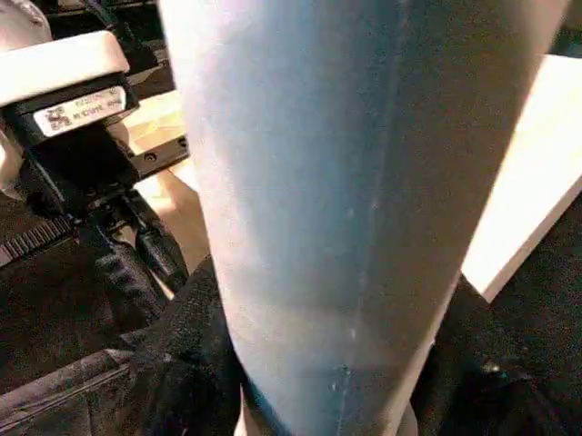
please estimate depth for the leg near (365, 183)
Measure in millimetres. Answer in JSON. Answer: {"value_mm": 42}
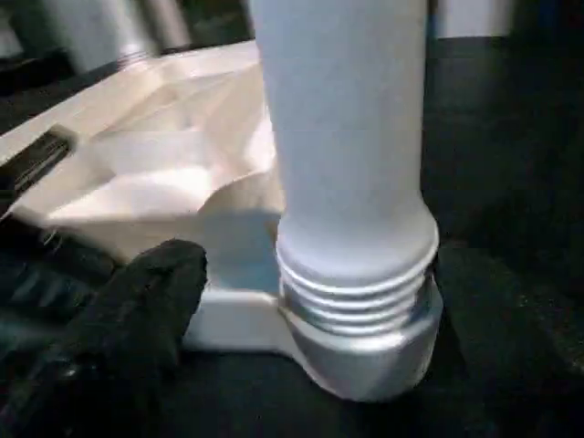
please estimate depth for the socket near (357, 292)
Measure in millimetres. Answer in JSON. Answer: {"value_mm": 91}
